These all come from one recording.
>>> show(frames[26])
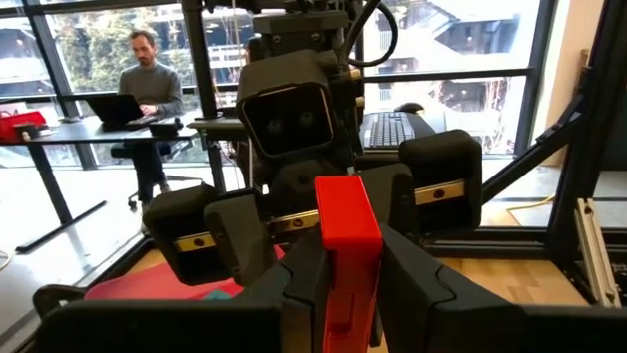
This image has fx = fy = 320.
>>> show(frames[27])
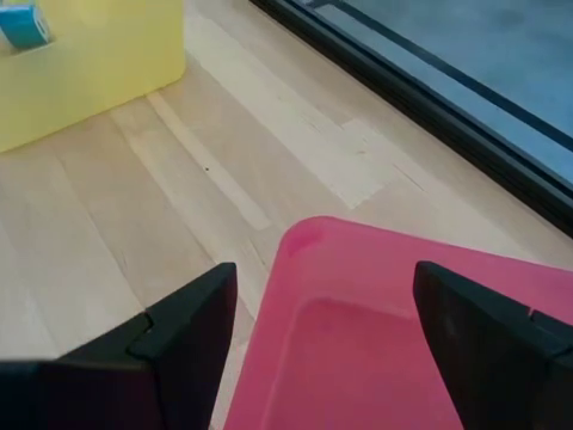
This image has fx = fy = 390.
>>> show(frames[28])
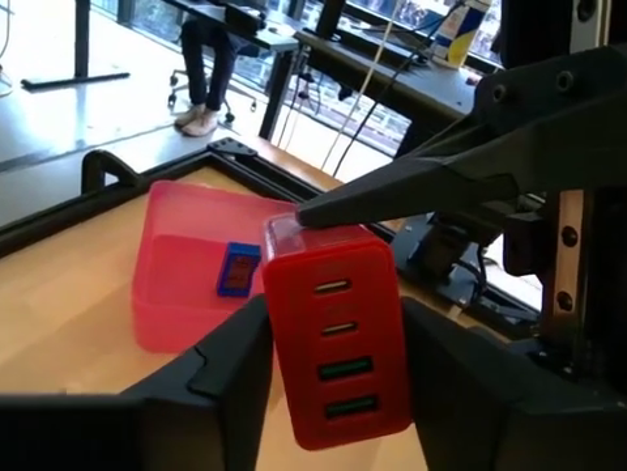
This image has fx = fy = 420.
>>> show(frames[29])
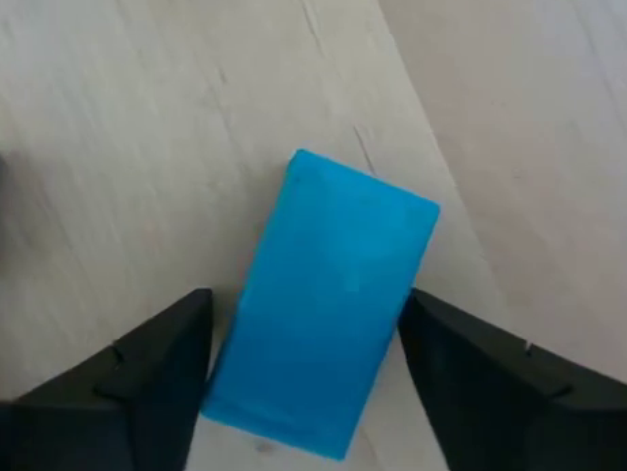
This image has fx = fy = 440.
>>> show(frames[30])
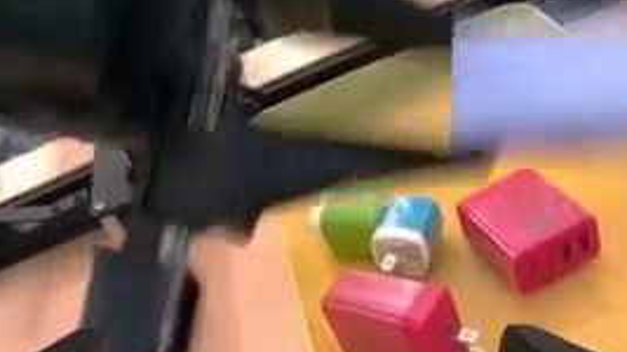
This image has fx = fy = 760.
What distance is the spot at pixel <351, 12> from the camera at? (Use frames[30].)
0.7 feet
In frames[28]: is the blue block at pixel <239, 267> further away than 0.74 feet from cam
yep
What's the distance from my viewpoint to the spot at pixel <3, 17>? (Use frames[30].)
0.5 feet
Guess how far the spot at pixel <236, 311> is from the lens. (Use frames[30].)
1.5 feet
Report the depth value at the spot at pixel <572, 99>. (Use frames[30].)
0.6 feet
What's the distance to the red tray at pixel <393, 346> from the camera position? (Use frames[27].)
0.7 feet
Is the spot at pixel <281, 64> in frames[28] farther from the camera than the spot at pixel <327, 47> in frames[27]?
yep
